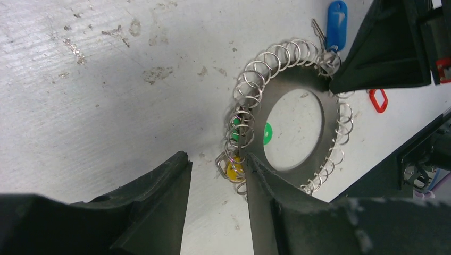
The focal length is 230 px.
1. Give the lateral move that would center the gripper on the blue tag at (x=337, y=13). Answer in centimeters.
right: 11.2 cm
2. Would the blue tag at (x=337, y=13) remain out ahead of the end effector after it moves 11 cm forward? Answer yes or no.
yes
3. Estimate the left/right move needed to align the gripper with the red tag at (x=378, y=96). Answer in centimeters.
right: 20.2 cm
4. Looking down the gripper's axis, how far ahead of the tips is the red tag at (x=378, y=96) (centimeters)?
14.0 cm
